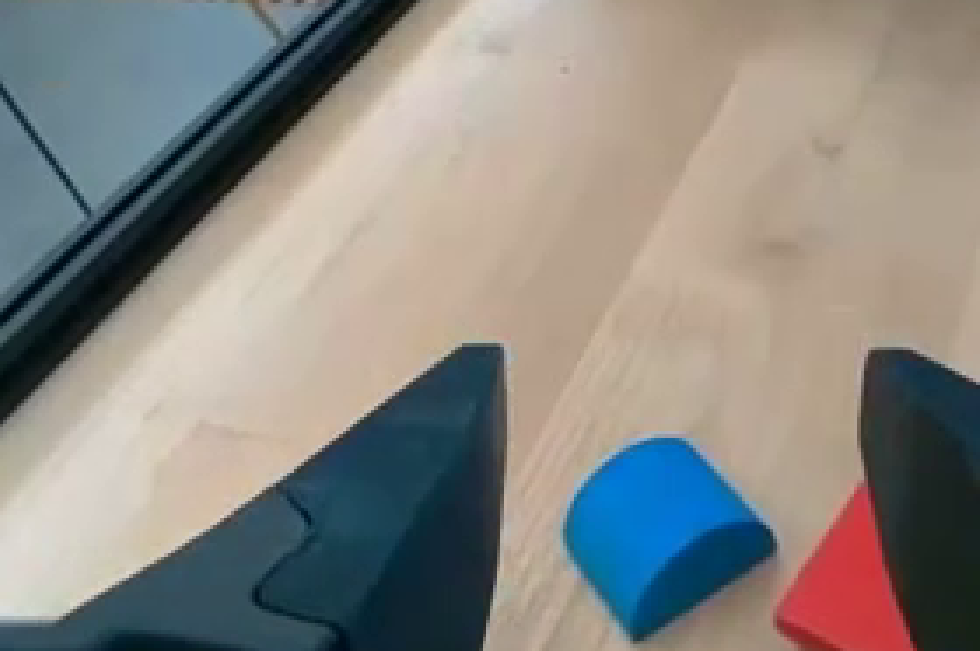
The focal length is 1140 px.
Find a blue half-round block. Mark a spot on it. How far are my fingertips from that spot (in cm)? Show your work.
Where the fingertips would meet: pixel (688, 416), depth ≈ 11.0 cm
Blue half-round block: pixel (663, 526), depth ≈ 23.8 cm
Forward = object depth − fingertip depth = 23.8 − 11.0 = 12.8 cm
Right of the fingertips ≈ 0.7 cm
Down from the fingertips ≈ 4.6 cm
Distance = √(forward² + right² + down²) = √(12.8² + 0.7² + 4.6²) = 13.6 cm
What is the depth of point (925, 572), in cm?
9.2
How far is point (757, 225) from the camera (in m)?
0.34
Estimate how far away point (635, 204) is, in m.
0.36
